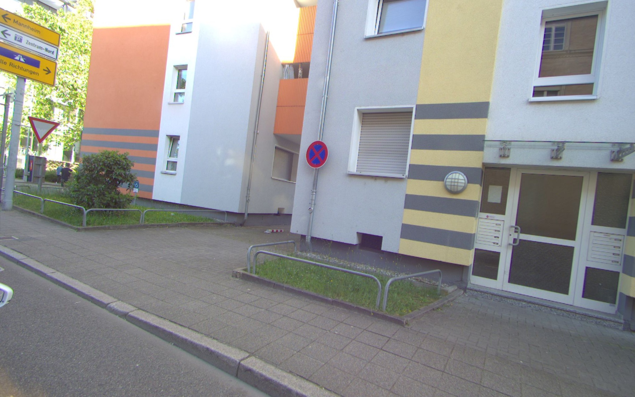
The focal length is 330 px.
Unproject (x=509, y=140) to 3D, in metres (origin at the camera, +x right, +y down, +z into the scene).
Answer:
(3.23, -1.08, 5.52)

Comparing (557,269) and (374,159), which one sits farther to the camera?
(374,159)

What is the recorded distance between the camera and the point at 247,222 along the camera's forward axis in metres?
12.7

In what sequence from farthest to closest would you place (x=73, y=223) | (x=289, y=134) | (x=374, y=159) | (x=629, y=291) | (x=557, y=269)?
(x=289, y=134) → (x=73, y=223) → (x=374, y=159) → (x=557, y=269) → (x=629, y=291)

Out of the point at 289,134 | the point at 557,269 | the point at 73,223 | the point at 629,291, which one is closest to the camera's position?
the point at 629,291

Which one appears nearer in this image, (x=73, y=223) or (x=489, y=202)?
(x=489, y=202)

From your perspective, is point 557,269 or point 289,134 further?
point 289,134

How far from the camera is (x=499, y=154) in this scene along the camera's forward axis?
5593mm

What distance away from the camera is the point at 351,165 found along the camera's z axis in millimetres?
6935

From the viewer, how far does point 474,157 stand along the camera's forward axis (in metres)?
5.73

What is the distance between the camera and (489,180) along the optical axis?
6.00 metres

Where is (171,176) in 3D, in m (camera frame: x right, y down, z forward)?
(-6.01, -1.22, 13.33)

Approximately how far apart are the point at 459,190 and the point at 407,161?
1238 mm

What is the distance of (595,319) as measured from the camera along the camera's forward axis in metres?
4.87

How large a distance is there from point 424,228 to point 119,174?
26.7 feet

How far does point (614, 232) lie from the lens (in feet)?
16.7

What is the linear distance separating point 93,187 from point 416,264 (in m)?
8.72

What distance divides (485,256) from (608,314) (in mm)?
1837

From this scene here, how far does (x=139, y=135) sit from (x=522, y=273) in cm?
1482

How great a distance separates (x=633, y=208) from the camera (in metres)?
4.96

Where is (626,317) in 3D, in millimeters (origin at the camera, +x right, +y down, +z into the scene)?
(4475, 1536, 4749)

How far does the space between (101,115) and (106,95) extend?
0.95 metres

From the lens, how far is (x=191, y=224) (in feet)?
34.3
